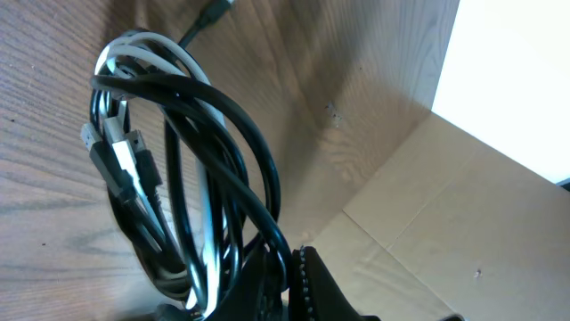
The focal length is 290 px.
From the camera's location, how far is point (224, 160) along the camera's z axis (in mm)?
95

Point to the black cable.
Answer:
[258, 168]

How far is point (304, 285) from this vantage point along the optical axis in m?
0.073

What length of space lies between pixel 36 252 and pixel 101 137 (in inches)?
6.19

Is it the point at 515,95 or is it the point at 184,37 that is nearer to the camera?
the point at 184,37

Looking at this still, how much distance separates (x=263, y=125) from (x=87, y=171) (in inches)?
6.89

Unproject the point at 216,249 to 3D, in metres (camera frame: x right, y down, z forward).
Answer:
(-0.024, 0.030, 0.099)

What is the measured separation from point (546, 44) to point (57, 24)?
0.613m

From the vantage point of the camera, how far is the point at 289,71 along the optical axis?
11.82 inches

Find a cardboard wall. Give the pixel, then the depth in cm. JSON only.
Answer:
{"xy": [427, 204], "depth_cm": 81.8}

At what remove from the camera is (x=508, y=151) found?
0.752 m

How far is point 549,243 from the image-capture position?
2.302 ft

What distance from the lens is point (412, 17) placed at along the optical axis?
41.1cm

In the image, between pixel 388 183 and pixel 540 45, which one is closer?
pixel 540 45

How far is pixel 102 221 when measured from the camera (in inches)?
10.13

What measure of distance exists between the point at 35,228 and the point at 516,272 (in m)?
0.931

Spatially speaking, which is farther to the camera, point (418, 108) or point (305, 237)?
point (305, 237)

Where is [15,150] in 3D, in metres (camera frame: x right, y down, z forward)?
(-0.164, -0.006, 0.173)

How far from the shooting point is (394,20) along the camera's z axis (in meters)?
0.383

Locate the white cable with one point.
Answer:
[183,55]
